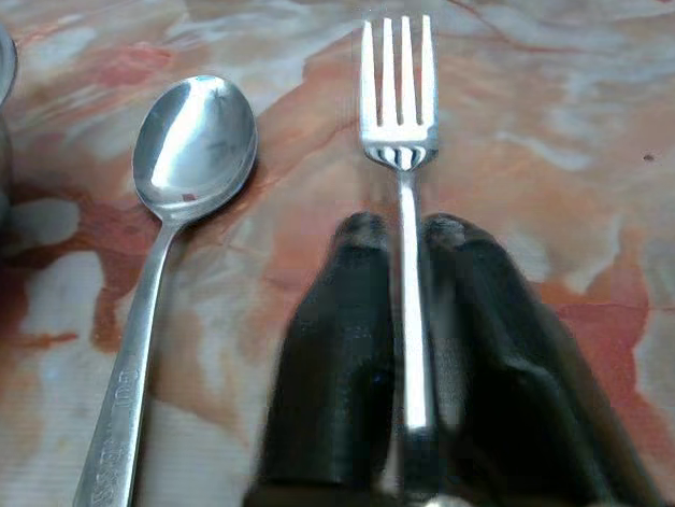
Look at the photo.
### Which is the more distant of point 217,30 and point 448,389? Format: JSON
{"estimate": "point 217,30"}

### Compare the depth of point 245,437 and point 158,103. Which is farther? Format: JSON
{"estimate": "point 158,103"}

### Can you tell if point 551,86 is more than 11 cm away from the camera? Format: JSON
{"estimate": true}

### What is the depth value of point 51,137 in centimetres? Format: JSON
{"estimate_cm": 16.3}

### Judging from the image, how far is point 217,30 from point 551,86 in centimetres? Format: JSON
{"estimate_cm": 16.2}

